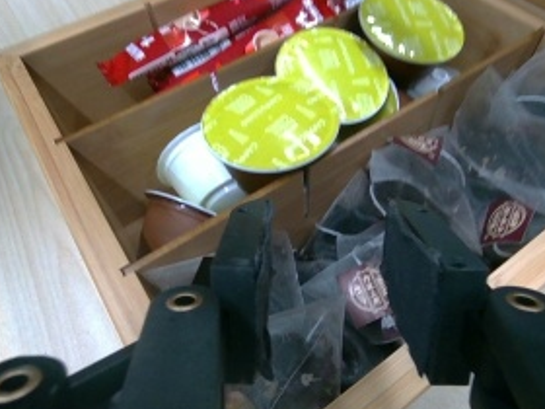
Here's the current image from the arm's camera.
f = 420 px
Query: Tell me if the tea bags at (501, 147) is nearer to the camera than 72 mm. Yes or no?
Result: No
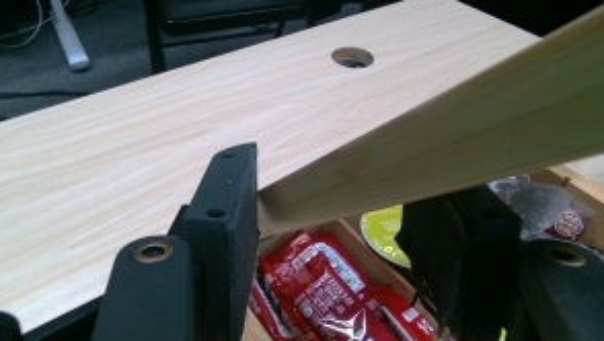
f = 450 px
Query: Tell me if the surface at (9, 146) is nearer to the camera than 500 mm. Yes or no?
Result: Yes
